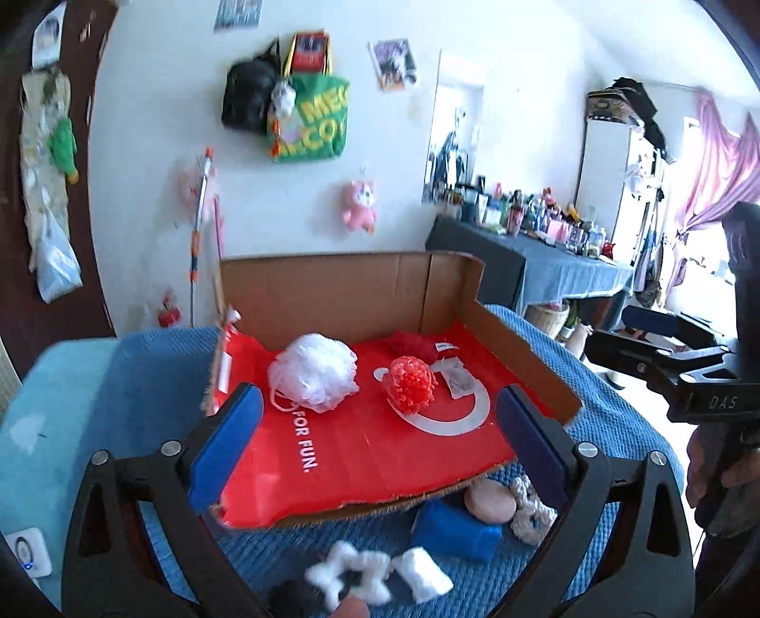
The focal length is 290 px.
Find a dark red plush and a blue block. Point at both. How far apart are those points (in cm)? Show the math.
Dark red plush: pixel (411, 345), depth ~ 39.1 cm
Blue block: pixel (456, 528), depth ~ 18.2 cm
Difference in the image plane ~ 12.9 cm
Depth difference = 39.1 - 18.2 = 20.9 cm
Total distance = sqrt(difference in the image plane**2 + depth difference**2) = sqrt(12.9**2 + 20.9**2) = 24.6 cm
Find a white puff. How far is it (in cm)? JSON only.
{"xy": [311, 378], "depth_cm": 27.8}
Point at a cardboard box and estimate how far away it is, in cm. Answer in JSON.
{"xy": [333, 290], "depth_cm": 37.9}
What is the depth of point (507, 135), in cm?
139.7
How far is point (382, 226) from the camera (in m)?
1.431
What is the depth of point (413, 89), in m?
1.140
